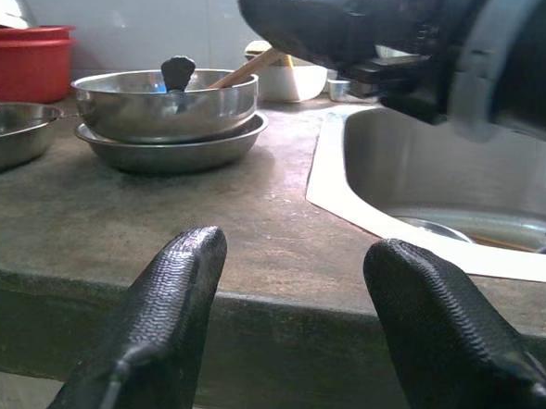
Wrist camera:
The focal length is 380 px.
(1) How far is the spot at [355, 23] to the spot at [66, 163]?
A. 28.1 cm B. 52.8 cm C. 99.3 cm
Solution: A.
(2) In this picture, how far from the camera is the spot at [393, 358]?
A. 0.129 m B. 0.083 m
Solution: B.
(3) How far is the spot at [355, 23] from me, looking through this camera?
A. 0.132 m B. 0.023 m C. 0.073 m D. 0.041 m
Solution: A.
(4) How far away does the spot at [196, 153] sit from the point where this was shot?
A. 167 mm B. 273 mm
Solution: B.
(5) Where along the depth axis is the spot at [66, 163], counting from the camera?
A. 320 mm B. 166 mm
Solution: A.
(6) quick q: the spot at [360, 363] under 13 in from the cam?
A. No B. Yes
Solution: B.
